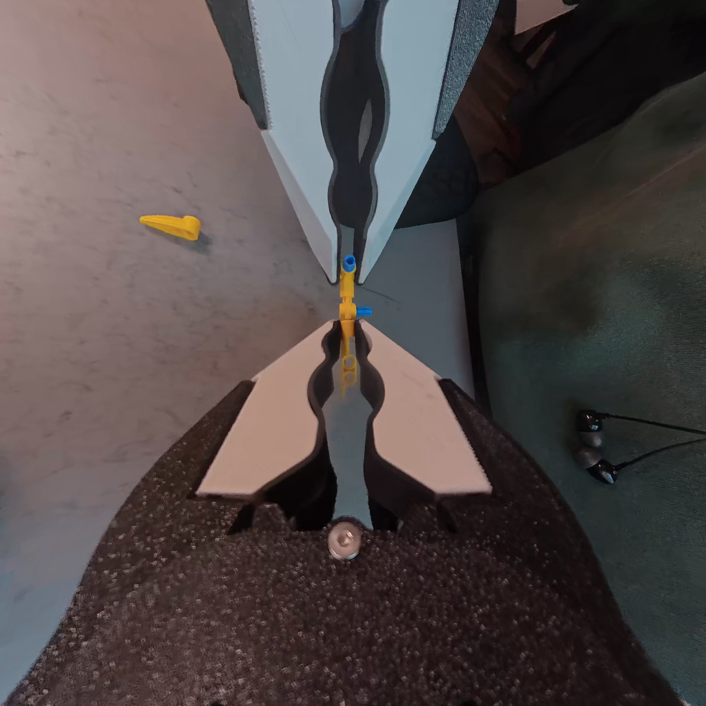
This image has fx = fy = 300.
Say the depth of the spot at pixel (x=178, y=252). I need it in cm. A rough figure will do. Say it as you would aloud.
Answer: fourteen centimetres
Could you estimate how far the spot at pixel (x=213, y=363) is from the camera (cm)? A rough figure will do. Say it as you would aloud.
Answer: fourteen centimetres
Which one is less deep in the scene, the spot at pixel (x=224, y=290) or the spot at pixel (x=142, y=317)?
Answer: the spot at pixel (x=142, y=317)
